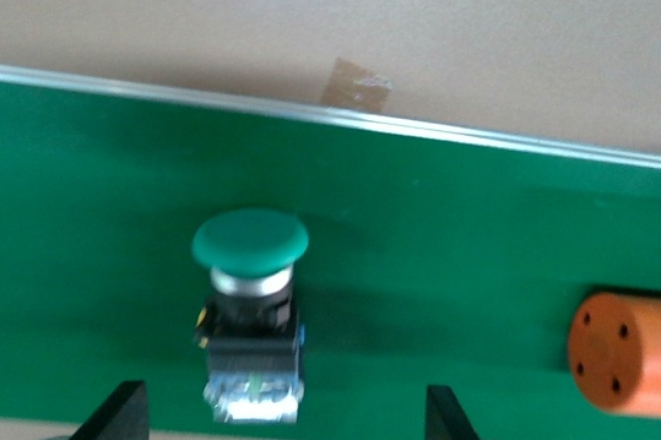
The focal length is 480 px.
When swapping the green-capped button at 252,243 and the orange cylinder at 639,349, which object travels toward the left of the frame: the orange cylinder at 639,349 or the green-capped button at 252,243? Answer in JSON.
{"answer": "the orange cylinder"}
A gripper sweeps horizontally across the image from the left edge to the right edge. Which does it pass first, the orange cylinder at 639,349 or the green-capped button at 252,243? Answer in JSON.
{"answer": "the green-capped button"}
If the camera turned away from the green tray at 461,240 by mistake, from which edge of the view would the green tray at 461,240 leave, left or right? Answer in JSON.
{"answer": "right"}
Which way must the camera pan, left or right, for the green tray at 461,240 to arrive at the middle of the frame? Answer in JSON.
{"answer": "right"}
